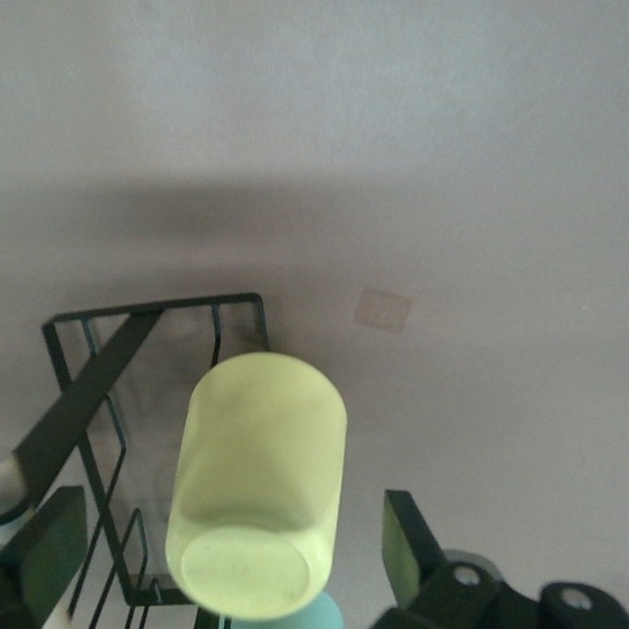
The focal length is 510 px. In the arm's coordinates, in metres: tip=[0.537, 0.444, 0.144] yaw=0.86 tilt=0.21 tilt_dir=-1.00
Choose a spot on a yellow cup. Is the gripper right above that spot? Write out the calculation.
Yellow cup: at (260, 468)
Spot straight below the gripper: (243, 477)
Gap right in the picture ≈ 0.005 m
Gap up in the picture ≈ 0.000 m
Picture right, in the arm's axes = (cos(yaw), sin(yaw)) = (cos(0.86), sin(0.86)) = (0.652, 0.758)
Picture up, in the arm's axes = (-sin(yaw), cos(yaw)) = (-0.758, 0.652)
Move = gap right × picture right + gap up × picture up = 0.005 × (0.652, 0.758) + 0.000 × (-0.758, 0.652) = (0.003, 0.004) m
Target = tip + move = (0.537, 0.444) + (0.003, 0.004) = (0.540, 0.448) m
Length of the move = √(0.003² + 0.004²) = 0.005 m
Lined up (within 0.02 m)? 0.005 < 0.02, so yes
